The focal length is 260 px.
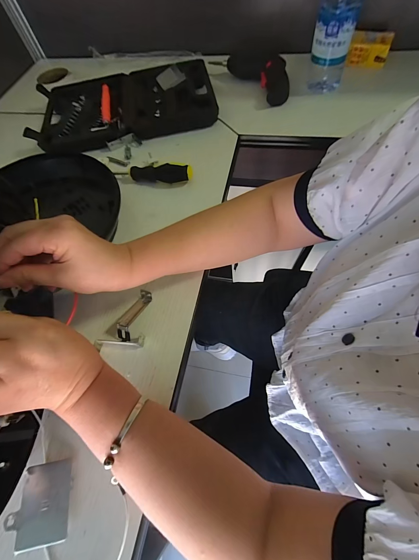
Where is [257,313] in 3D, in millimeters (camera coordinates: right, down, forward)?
(102, 70, 560)

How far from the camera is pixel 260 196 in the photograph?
1.081 feet

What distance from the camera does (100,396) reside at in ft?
0.73

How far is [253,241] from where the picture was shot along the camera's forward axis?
1.093 ft

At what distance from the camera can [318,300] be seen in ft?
0.93

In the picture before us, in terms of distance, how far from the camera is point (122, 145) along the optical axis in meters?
0.49

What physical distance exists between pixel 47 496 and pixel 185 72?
0.70m

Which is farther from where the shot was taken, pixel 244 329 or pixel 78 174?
pixel 244 329

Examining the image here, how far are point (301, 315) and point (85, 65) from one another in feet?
2.69

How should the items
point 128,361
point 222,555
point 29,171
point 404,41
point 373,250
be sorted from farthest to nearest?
point 404,41
point 29,171
point 128,361
point 373,250
point 222,555

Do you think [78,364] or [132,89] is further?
[132,89]

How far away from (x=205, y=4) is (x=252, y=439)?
0.87 metres

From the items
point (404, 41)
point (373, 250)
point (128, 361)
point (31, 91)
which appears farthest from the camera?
point (31, 91)

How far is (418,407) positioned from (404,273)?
0.10 metres

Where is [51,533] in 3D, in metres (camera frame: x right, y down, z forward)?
(-0.140, 0.224, 0.233)

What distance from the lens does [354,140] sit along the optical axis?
0.820 ft

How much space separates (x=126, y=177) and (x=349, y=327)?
407 millimetres

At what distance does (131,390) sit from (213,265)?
0.17 m

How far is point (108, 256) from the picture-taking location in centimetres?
24.4

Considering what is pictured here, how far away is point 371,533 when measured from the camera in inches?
6.16

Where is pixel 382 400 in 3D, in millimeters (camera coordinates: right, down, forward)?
(119, 83, 182)

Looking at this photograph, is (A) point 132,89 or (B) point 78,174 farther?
(A) point 132,89

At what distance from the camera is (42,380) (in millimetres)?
198
